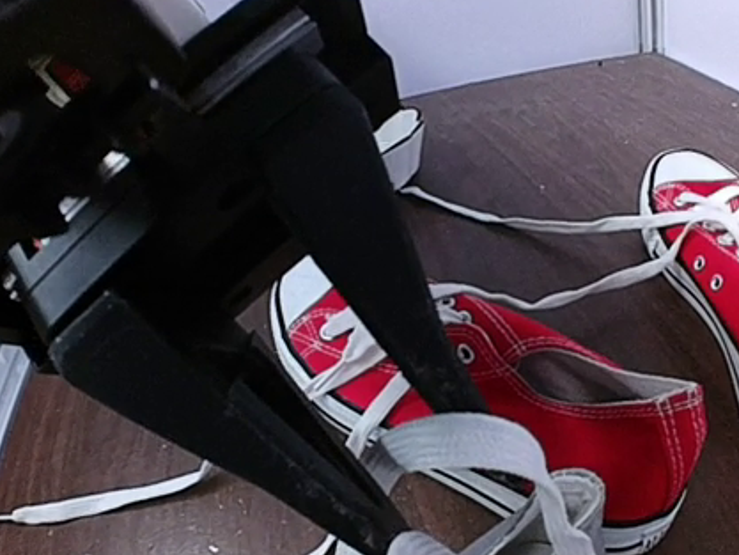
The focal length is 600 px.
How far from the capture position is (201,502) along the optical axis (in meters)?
0.276

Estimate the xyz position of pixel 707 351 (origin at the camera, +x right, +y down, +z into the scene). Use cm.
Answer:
(17.9, 3.9, 28.3)

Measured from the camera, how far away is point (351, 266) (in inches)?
3.96

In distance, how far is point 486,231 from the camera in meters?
0.417

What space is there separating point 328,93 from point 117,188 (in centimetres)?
4.1

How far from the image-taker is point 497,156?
509 mm

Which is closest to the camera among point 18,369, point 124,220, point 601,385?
point 124,220

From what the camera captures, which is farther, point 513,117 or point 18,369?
point 513,117

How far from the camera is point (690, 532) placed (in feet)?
0.680

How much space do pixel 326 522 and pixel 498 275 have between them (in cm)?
28.8

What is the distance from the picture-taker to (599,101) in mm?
576

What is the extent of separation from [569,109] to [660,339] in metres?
0.345

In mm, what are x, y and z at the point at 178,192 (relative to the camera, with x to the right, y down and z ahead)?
(-32, -14, 98)

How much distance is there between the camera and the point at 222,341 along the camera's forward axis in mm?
110

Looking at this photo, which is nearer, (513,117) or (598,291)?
(598,291)

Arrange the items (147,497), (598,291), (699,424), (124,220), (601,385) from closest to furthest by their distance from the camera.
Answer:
1. (124,220)
2. (699,424)
3. (601,385)
4. (147,497)
5. (598,291)

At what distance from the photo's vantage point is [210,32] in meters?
0.103

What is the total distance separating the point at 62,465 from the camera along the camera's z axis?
313 millimetres

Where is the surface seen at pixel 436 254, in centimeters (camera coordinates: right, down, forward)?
(4.6, -1.6, 40.7)

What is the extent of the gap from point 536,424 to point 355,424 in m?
0.079

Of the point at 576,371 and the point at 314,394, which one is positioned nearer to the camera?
the point at 576,371

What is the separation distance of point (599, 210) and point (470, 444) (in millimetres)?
350

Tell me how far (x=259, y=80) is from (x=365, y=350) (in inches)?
7.42
